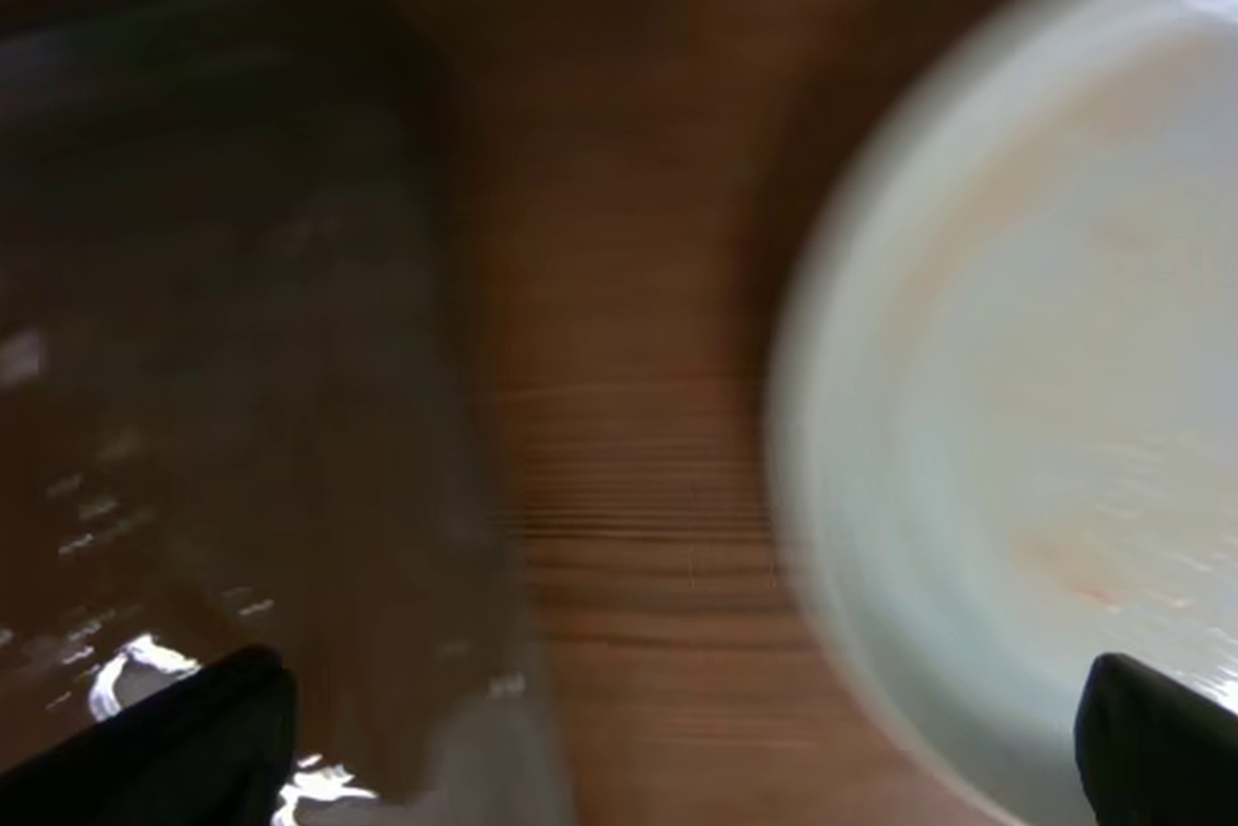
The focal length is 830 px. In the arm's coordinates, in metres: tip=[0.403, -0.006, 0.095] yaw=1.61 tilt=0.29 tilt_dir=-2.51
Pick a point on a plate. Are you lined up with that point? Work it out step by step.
Plate: pixel (1137, 418)
Where the gripper would land: (755, 459)
Offset right in the picture ≈ 0.080 m
Offset up in the picture ≈ 0.015 m
Picture right, in the arm's axes = (cos(yaw), sin(yaw)) = (cos(1.61), sin(1.61)) = (-0.039, 0.999)
Picture up, in the arm's axes = (-sin(yaw), cos(yaw)) = (-0.999, -0.039)
Move = offset right · picture right + offset up · picture up = 0.080 · (-0.039, 0.999) + 0.015 · (-0.999, -0.039) = (-0.018, 0.079) m
Target = tip + move = (0.403, -0.006) + (-0.018, 0.079) = (0.385, 0.073) m
Distance to move = √((-0.018)² + 0.079²) = 0.081 m
Lined up (within 0.02 m)? 0.081 ≥ 0.02, so no
